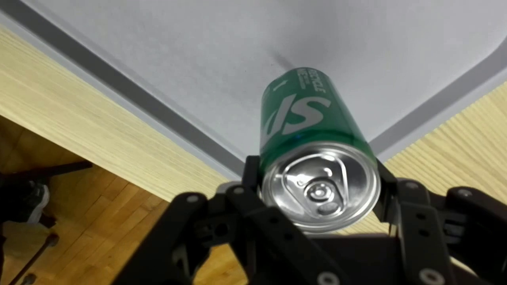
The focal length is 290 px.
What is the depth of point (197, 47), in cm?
25.4
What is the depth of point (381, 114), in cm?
28.1
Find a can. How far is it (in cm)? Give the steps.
Location: (319, 170)
Opposite edges: (262, 181), (357, 126)
Size in pixels = √((357 - 262)² + (181 - 126)²) = 110 px
Real size ≈ 5.5 cm
Depth = focal length × real size / size in pixels = 290 × 5.5 / 110 = 14.5 cm
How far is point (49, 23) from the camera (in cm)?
24.8
